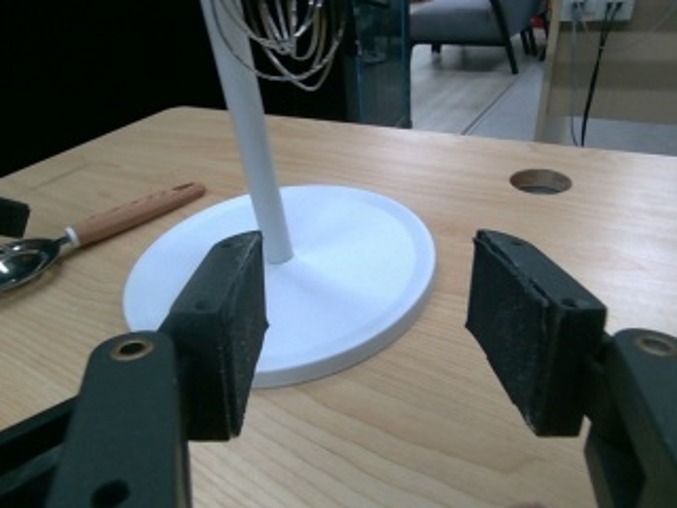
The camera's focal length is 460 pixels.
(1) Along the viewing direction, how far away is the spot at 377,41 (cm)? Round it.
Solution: around 173cm
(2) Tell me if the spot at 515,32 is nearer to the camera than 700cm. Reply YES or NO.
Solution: YES
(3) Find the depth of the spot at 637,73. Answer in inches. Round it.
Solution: around 50in
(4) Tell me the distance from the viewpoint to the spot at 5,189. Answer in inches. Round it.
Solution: around 20in
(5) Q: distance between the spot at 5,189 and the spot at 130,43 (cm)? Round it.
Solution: around 94cm
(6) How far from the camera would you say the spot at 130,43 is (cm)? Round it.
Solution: around 127cm
